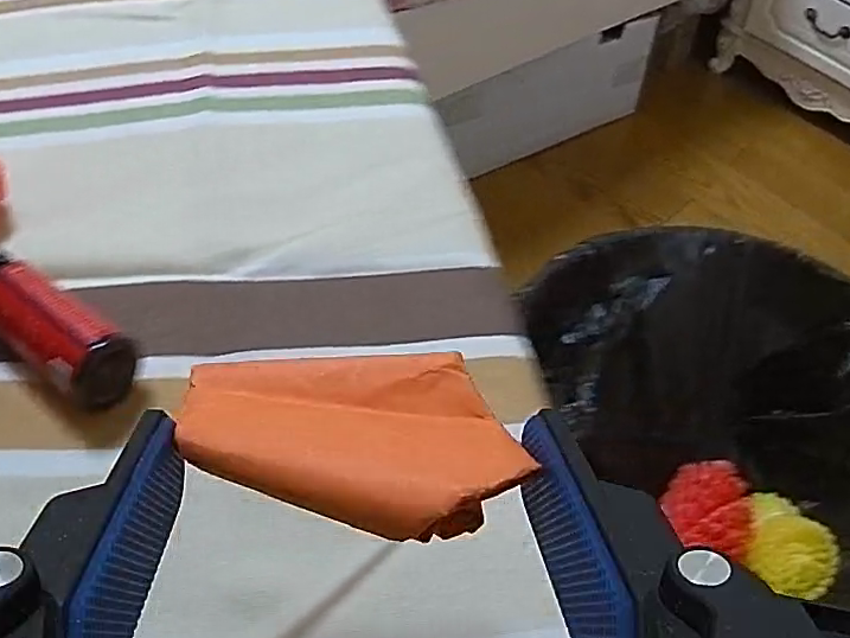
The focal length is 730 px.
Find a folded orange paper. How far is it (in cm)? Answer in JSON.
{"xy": [352, 447], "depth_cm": 10.8}
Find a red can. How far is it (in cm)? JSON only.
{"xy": [50, 321], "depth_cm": 18.7}
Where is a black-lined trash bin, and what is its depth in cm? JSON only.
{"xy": [826, 357], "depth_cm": 34.4}
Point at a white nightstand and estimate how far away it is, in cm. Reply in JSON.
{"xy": [843, 1], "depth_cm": 131.5}
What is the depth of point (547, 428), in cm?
10.9
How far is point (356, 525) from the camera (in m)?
0.10
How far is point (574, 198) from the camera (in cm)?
127.9
